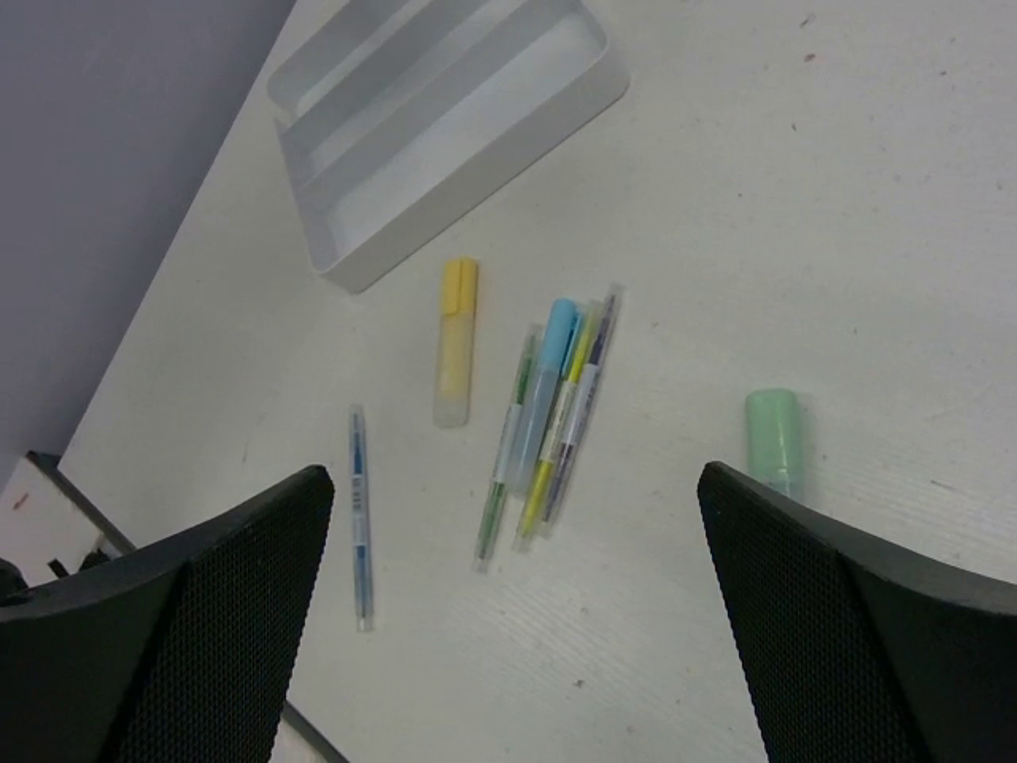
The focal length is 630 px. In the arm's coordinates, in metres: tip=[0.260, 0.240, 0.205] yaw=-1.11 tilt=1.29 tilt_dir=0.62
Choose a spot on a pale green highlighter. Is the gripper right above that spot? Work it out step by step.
Pale green highlighter: at (777, 441)
Going straight down, the gripper lands at: (709, 551)
Gap right in the image ≈ 0.040 m
Gap up in the image ≈ 0.047 m
Image right, in the arm's axes = (cos(yaw), sin(yaw)) = (cos(-1.11), sin(-1.11)) = (0.445, -0.896)
Image up, in the arm's axes = (-sin(yaw), cos(yaw)) = (0.896, 0.445)
Move = gap right · image right + gap up · image up = 0.040 · (0.445, -0.896) + 0.047 · (0.896, 0.445) = (0.060, -0.015) m
New position = tip + move = (0.260, 0.240) + (0.060, -0.015) = (0.320, 0.225) m
Distance to move = √(0.060² + (-0.015)²) = 0.062 m
Lined up (within 0.02 m)? 0.062 ≥ 0.02, so no
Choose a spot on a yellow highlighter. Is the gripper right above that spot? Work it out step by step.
Yellow highlighter: at (456, 363)
Going straight down, the gripper lands at: (709, 551)
Gap right in the image ≈ -0.146 m
Gap up in the image ≈ 0.127 m
Image right, in the arm's axes = (cos(yaw), sin(yaw)) = (cos(-1.11), sin(-1.11)) = (0.445, -0.896)
Image up, in the arm's axes = (-sin(yaw), cos(yaw)) = (0.896, 0.445)
Move = gap right · image right + gap up · image up = -0.146 · (0.445, -0.896) + 0.127 · (0.896, 0.445) = (0.049, 0.187) m
New position = tip + move = (0.260, 0.240) + (0.049, 0.187) = (0.309, 0.427) m
Distance to move = √(0.049² + 0.187²) = 0.193 m
Lined up (within 0.02 m)? 0.193 ≥ 0.02, so no
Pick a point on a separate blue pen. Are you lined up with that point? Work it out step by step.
Separate blue pen: at (361, 512)
Going straight down, the gripper lands at: (709, 551)
Gap right in the image ≈ -0.221 m
Gap up in the image ≈ 0.037 m
Image right, in the arm's axes = (cos(yaw), sin(yaw)) = (cos(-1.11), sin(-1.11)) = (0.445, -0.896)
Image up, in the arm's axes = (-sin(yaw), cos(yaw)) = (0.896, 0.445)
Move = gap right · image right + gap up · image up = -0.221 · (0.445, -0.896) + 0.037 · (0.896, 0.445) = (-0.065, 0.214) m
New position = tip + move = (0.260, 0.240) + (-0.065, 0.214) = (0.195, 0.454) m
Distance to move = √((-0.065)² + 0.214²) = 0.224 m
Lined up (within 0.02 m)? 0.224 ≥ 0.02, so no
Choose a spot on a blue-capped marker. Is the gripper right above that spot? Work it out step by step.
Blue-capped marker: at (537, 390)
Going straight down, the gripper lands at: (709, 551)
Gap right in the image ≈ -0.086 m
Gap up in the image ≈ 0.096 m
Image right, in the arm's axes = (cos(yaw), sin(yaw)) = (cos(-1.11), sin(-1.11)) = (0.445, -0.896)
Image up, in the arm's axes = (-sin(yaw), cos(yaw)) = (0.896, 0.445)
Move = gap right · image right + gap up · image up = -0.086 · (0.445, -0.896) + 0.096 · (0.896, 0.445) = (0.048, 0.120) m
New position = tip + move = (0.260, 0.240) + (0.048, 0.120) = (0.308, 0.360) m
Distance to move = √(0.048² + 0.120²) = 0.129 m
Lined up (within 0.02 m)? 0.129 ≥ 0.02, so no
